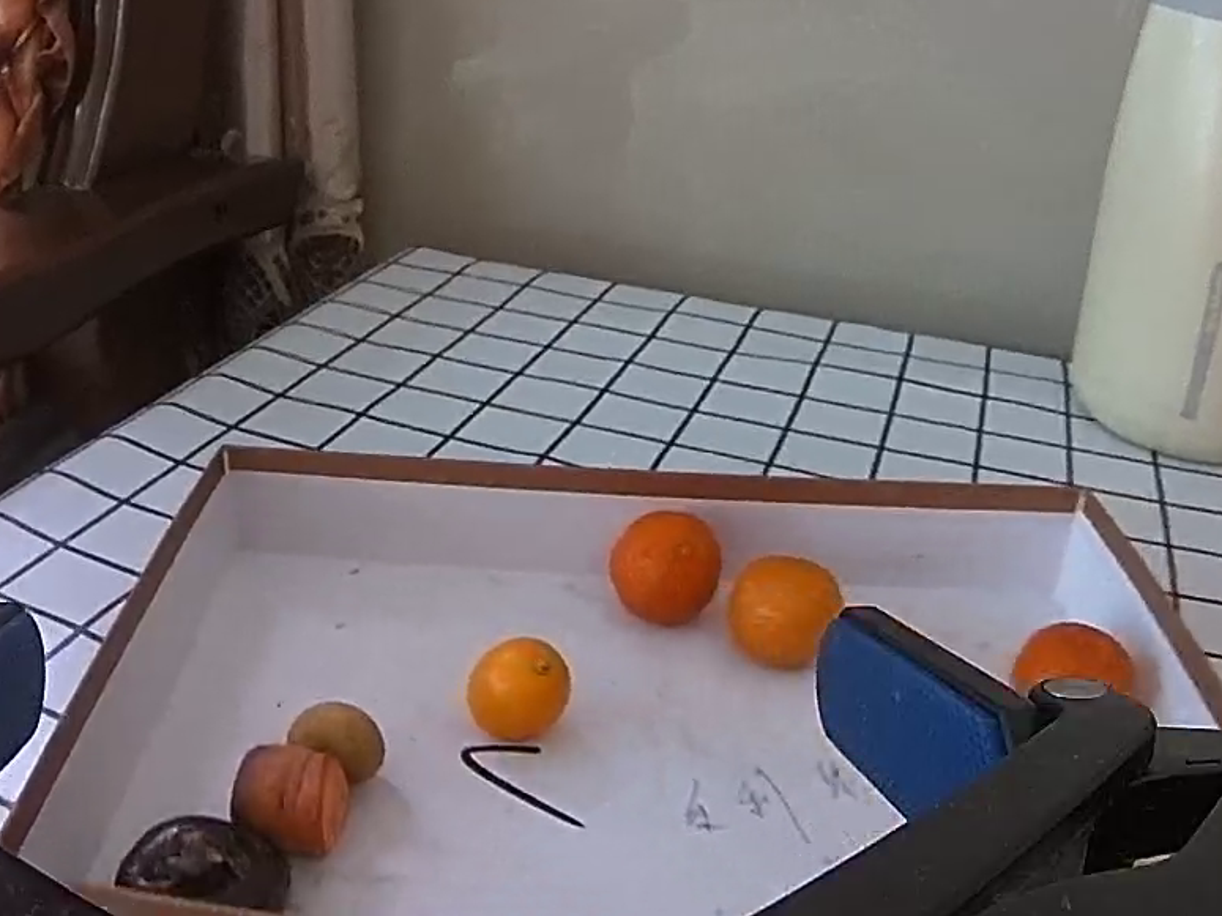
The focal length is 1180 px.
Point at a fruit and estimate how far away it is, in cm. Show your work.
Position in the image: (519, 689)
Opposite edges: (465, 691), (571, 691)
Span in the image = 571 − 465 = 106 px
True span ≈ 3.2 cm
Depth = focal length × true span ÷ span in the image = 1180 × 3.2 ÷ 106 = 35.6 cm
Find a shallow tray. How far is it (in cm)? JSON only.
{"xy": [1107, 528], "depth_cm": 37.5}
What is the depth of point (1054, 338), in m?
0.643
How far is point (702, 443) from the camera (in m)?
0.539
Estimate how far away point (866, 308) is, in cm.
69.7
